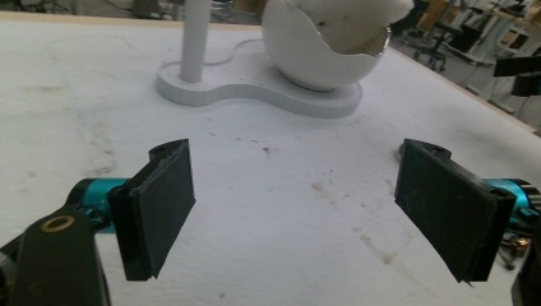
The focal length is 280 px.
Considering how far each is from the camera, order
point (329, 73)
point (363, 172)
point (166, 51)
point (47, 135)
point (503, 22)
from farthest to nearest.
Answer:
point (503, 22) → point (166, 51) → point (329, 73) → point (363, 172) → point (47, 135)

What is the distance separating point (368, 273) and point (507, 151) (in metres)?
0.351

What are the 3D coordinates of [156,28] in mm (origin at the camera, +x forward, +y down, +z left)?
(356, -161, 148)

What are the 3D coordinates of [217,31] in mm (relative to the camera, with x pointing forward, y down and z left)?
(383, -169, 74)

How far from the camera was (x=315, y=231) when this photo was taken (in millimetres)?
186

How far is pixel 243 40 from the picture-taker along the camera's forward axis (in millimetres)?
377

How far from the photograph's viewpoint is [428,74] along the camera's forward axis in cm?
56.8

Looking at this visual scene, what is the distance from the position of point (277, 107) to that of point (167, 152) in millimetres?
211

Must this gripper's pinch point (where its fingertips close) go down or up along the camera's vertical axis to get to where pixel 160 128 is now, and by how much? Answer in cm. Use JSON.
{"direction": "up", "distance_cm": 2.7}

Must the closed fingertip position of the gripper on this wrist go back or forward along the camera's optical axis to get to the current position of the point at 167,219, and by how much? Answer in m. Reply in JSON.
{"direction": "back", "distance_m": 0.031}

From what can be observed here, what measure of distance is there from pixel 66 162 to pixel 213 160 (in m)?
0.092

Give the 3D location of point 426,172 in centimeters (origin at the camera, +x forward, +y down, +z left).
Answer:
(8.9, 0.6, -5.0)

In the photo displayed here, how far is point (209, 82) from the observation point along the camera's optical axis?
0.875 feet

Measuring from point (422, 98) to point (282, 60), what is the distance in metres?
0.283

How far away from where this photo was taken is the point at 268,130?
0.257 m

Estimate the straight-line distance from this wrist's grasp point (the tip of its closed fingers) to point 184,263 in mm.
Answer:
82

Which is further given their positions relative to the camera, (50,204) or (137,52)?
(137,52)

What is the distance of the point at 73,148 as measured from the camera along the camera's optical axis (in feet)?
0.590

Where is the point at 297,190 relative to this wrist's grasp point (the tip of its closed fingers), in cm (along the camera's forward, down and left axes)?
(9.6, 2.1, -1.1)

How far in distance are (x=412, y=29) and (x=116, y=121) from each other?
14.722ft

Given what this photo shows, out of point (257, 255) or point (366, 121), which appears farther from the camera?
point (366, 121)

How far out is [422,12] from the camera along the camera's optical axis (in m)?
3.694

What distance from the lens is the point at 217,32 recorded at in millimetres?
376

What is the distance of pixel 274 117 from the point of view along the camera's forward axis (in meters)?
0.276

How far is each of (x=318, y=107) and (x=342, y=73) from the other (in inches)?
1.65

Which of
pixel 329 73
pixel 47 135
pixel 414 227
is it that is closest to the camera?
pixel 47 135
